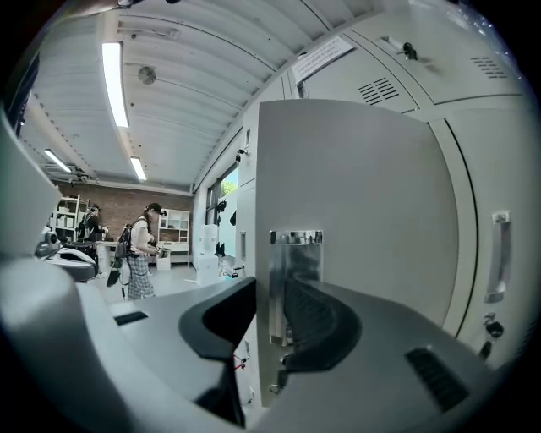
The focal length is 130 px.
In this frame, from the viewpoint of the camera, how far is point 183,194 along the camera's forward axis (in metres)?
4.02

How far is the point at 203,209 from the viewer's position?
3.67 m

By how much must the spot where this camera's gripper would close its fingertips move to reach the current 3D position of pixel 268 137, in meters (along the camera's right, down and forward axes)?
(0.005, -0.131, 0.010)

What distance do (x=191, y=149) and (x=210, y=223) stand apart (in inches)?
77.88

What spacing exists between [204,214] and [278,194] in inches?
161.67

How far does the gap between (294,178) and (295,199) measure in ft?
0.06

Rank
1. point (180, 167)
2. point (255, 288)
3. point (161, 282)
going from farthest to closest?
1. point (180, 167)
2. point (161, 282)
3. point (255, 288)

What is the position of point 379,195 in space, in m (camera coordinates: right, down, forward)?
(0.103, -0.018, 0.098)

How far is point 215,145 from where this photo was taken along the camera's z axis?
2.29 metres

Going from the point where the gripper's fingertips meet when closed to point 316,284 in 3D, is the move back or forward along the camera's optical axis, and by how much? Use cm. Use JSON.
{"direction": "back", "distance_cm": 2.0}

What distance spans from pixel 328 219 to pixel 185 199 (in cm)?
510.5

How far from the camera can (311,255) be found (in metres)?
0.10

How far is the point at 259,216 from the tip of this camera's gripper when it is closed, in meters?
0.05

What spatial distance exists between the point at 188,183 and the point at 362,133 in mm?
5073

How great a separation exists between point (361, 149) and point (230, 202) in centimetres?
256.2

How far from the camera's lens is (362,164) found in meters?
0.10

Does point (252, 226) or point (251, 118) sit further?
point (251, 118)

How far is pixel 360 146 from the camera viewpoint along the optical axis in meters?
0.10

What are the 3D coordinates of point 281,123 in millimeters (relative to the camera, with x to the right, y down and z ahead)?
(12, -95, 117)

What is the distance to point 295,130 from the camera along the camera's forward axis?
0.12 meters

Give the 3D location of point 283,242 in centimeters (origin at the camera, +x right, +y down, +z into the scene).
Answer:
(1.1, 2.3, 10.5)

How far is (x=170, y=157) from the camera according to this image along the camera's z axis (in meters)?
2.43

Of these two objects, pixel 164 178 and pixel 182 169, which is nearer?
pixel 182 169

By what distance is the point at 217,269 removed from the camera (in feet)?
5.67

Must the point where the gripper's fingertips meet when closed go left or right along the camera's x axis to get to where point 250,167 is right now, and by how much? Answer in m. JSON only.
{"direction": "left", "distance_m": 0.065}

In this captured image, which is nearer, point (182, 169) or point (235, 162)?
point (235, 162)

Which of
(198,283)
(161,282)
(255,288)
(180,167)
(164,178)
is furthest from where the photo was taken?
(164,178)
